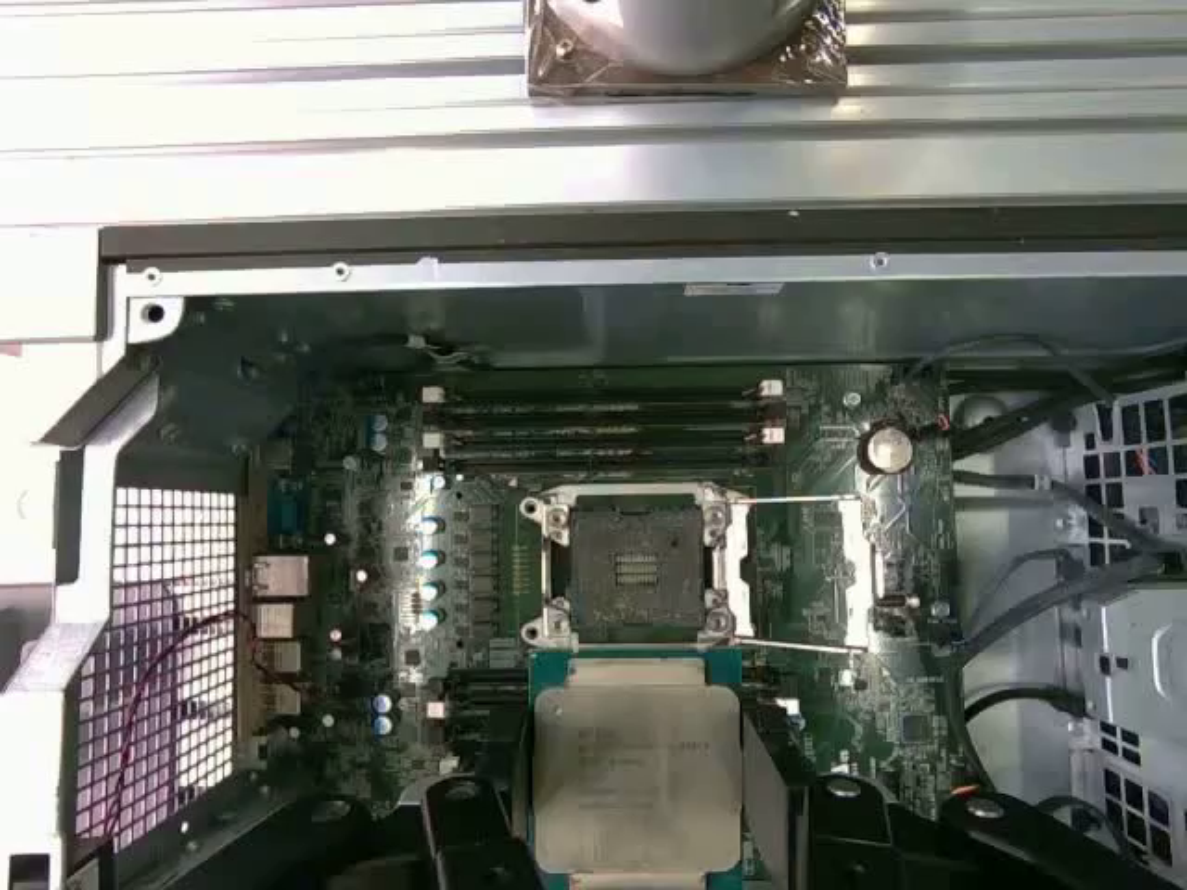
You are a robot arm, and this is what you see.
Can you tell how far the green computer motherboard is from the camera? 33.3 cm
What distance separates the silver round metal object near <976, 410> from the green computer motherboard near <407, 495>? 26.8 cm
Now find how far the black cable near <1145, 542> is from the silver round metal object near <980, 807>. 24.7 cm
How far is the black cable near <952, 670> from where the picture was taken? 30.6 cm
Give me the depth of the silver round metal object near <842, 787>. 11.5 cm
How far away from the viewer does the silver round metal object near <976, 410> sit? 34.5 cm
